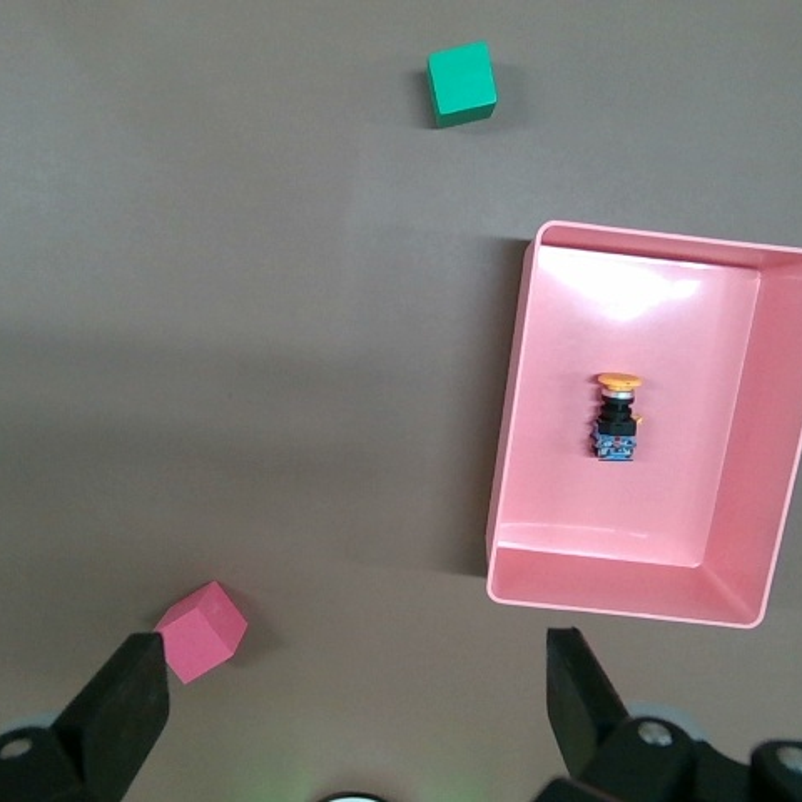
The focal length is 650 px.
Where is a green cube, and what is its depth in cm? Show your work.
Pixel: (460, 71)
Edges: (455, 49), (469, 121)
Size in pixels = sqrt((469 - 455)**2 + (121 - 49)**2) = 73 px
Real size ~ 5.7 cm
Depth = focal length * real size / size in pixels = 650 * 5.7 / 73 = 50.8 cm
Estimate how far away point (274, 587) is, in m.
0.67
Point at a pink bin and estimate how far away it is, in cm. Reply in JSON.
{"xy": [669, 533], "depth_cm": 64.5}
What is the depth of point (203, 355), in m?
0.62
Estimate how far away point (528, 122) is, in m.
0.58
